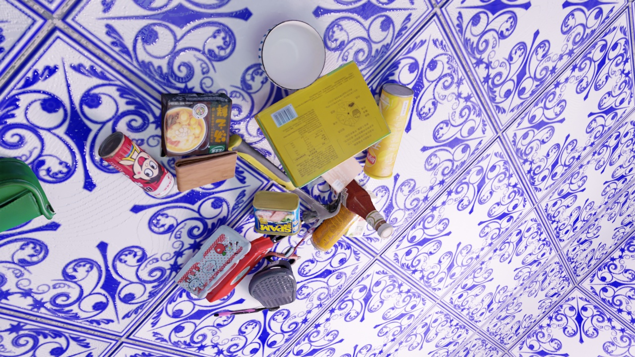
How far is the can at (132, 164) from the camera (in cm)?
79.0
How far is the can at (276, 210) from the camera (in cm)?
97.7
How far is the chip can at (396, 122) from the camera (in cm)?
102.8
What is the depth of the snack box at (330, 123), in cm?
85.6
